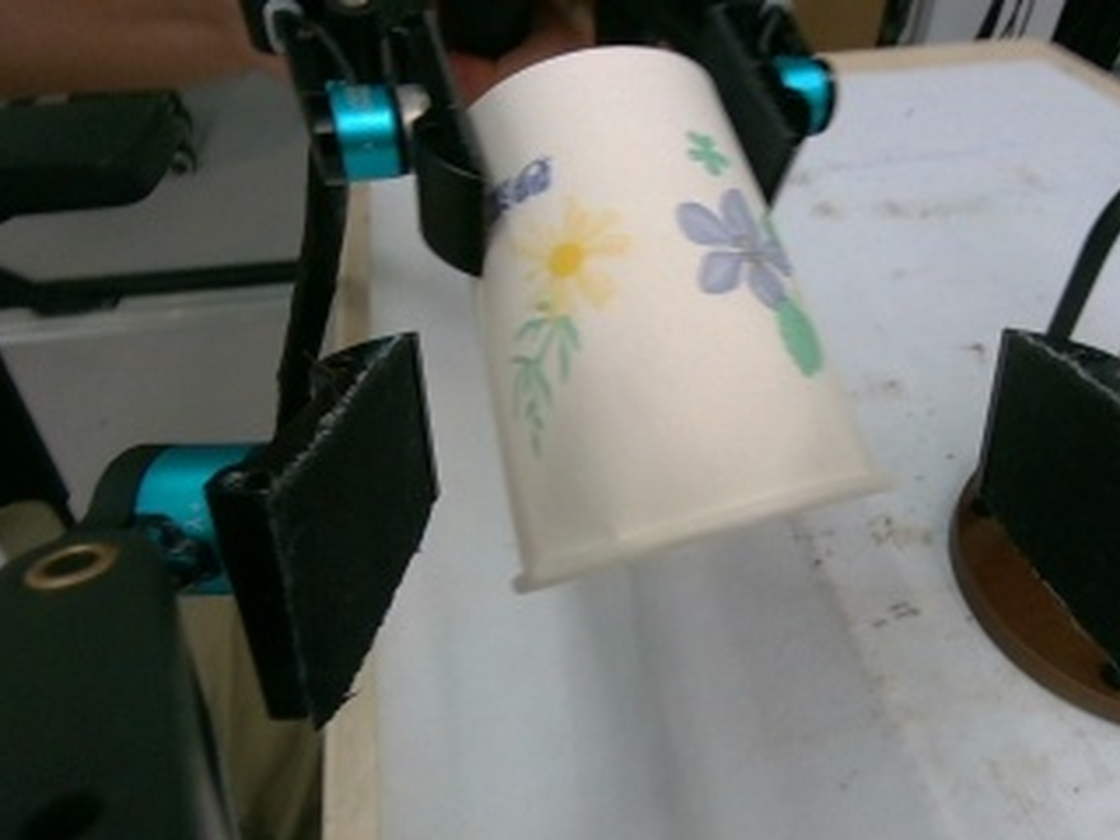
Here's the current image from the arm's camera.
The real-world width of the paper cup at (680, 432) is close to two inches.
